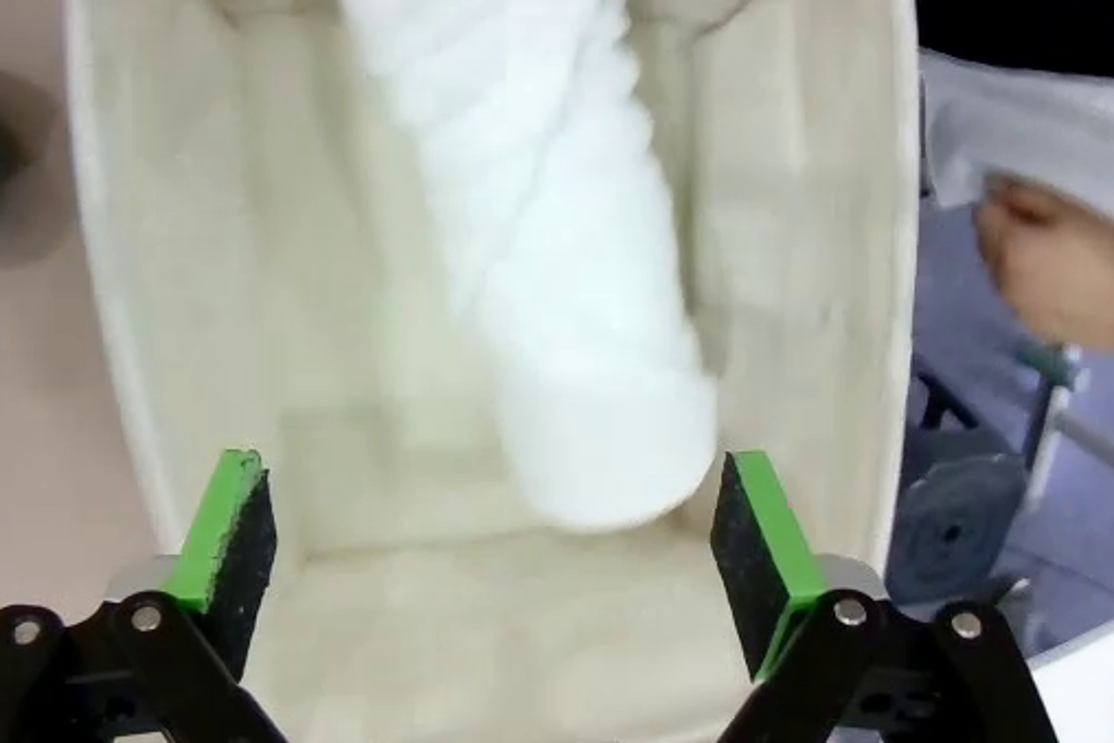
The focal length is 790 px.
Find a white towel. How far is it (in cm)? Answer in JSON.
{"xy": [540, 209], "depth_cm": 22.7}
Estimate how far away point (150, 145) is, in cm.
20.0
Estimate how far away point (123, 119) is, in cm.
18.3
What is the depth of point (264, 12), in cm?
26.8
